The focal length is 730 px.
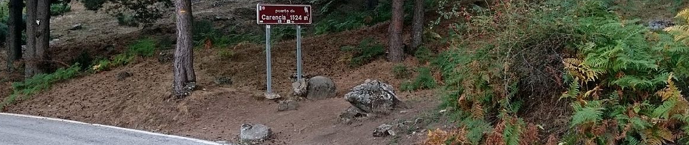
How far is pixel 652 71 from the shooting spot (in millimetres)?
7415

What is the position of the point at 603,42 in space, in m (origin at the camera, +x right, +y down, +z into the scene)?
(2.65, -0.31, 7.72)

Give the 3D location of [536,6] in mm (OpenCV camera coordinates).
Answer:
(2045, -711, 7977)

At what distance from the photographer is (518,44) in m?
7.96

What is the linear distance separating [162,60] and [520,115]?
12.6 metres

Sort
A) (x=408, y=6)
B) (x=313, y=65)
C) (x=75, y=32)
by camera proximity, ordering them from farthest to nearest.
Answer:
(x=75, y=32), (x=408, y=6), (x=313, y=65)

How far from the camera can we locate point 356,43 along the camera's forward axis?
18.7m

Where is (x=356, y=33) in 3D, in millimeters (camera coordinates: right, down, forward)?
(320, -1083, 20174)

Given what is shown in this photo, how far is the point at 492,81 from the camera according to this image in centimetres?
817

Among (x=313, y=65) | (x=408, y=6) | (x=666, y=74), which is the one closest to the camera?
(x=666, y=74)

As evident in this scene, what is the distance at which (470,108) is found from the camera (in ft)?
27.7

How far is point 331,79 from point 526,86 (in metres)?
7.50

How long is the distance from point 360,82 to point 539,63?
7.39m

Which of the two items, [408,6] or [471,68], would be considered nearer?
[471,68]

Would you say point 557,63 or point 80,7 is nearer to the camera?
point 557,63

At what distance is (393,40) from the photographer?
16364mm

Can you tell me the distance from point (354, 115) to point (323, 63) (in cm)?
660

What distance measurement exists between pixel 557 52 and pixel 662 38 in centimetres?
100

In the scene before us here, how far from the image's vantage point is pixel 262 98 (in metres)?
13.8

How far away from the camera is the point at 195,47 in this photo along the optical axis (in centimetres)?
2004

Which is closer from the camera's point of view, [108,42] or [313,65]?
[313,65]

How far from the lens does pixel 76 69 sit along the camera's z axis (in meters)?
19.1

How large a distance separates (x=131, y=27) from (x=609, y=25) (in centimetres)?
2262
